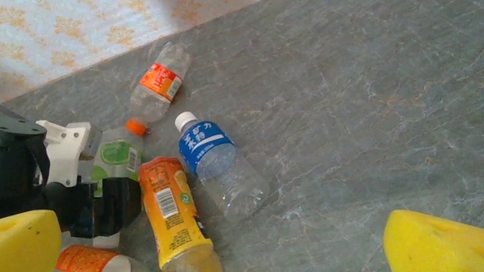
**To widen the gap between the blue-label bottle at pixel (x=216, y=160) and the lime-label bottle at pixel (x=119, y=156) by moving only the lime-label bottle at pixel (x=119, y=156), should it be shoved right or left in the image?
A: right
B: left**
B

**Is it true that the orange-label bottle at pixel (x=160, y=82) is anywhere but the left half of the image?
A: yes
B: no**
B

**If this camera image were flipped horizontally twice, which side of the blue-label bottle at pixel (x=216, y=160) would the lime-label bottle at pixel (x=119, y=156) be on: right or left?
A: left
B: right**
A

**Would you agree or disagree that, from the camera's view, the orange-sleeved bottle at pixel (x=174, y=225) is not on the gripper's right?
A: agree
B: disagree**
A

